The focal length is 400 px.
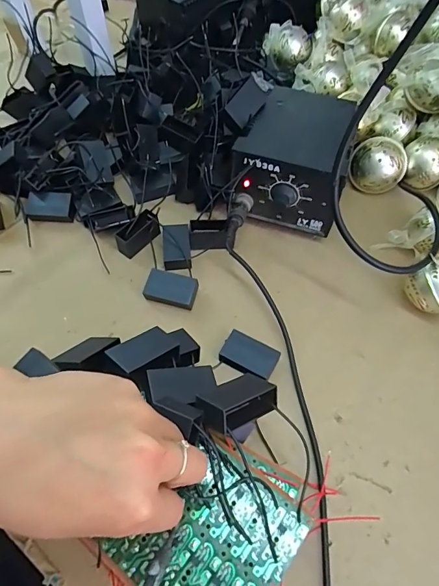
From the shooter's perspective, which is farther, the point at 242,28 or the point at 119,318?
the point at 242,28

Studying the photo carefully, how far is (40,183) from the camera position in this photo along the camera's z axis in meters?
0.44

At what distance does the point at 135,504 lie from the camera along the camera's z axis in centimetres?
16.6

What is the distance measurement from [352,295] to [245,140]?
0.19 metres

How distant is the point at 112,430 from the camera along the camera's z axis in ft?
0.58

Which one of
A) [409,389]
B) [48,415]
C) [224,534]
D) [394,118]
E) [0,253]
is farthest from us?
[394,118]

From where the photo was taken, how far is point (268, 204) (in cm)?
42.6

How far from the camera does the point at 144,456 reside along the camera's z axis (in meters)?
0.17

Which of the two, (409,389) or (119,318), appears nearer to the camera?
(409,389)

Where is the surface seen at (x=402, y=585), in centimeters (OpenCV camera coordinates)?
(12.8, 20.4, 28.0)

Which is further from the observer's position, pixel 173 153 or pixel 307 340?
pixel 173 153

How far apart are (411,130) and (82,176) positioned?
0.39 meters

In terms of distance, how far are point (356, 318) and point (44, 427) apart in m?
0.30

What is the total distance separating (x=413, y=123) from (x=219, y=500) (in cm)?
46.3

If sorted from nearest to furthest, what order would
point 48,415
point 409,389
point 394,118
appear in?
point 48,415, point 409,389, point 394,118

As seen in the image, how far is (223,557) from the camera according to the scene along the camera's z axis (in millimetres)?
238

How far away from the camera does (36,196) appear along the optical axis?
1.451 ft

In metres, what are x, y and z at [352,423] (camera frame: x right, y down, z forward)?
(0.112, 0.110, 0.338)

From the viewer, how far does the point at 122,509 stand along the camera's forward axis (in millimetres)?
165

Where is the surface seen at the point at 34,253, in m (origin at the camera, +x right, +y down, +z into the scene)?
(-0.198, -0.043, 0.430)

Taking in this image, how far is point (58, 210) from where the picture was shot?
0.44m

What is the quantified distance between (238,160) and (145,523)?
1.062 feet

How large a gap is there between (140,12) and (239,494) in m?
0.71
